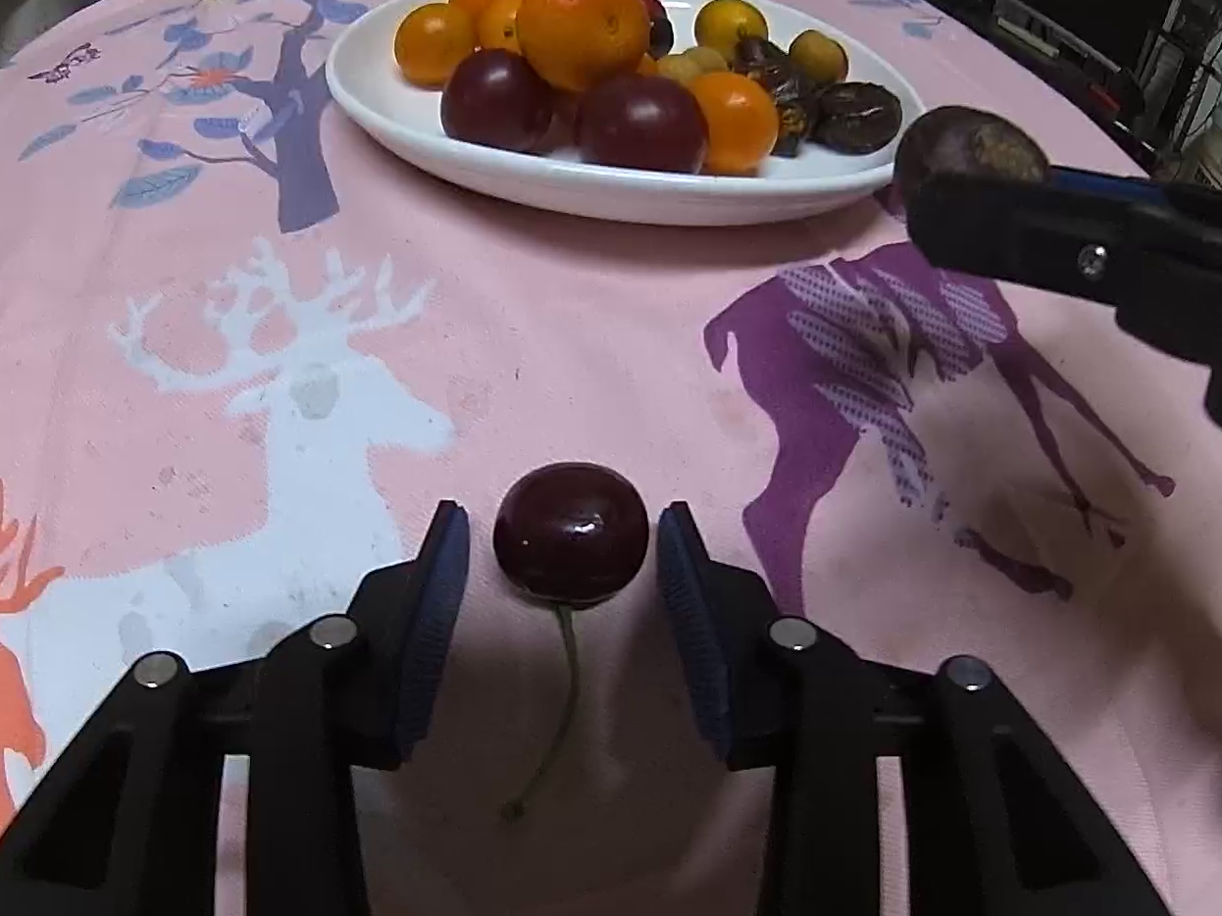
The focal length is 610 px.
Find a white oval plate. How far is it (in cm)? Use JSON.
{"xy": [626, 188], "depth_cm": 14.9}
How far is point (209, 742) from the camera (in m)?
0.06
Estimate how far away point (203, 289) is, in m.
0.17
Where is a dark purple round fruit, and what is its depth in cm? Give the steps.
Position in the image: (571, 534)
Endpoints: (497, 518), (646, 548)
Size in pixels = √((646 - 497)² + (548 - 518)²) = 152 px
Physical size ≈ 2.9 cm
Distance = focal length × physical size / size in pixels = 610 × 2.9 / 152 = 11.6 cm
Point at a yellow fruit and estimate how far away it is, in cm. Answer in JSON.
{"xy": [724, 21], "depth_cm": 24.9}
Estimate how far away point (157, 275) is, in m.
0.17
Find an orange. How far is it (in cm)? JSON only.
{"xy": [582, 21], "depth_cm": 15.8}
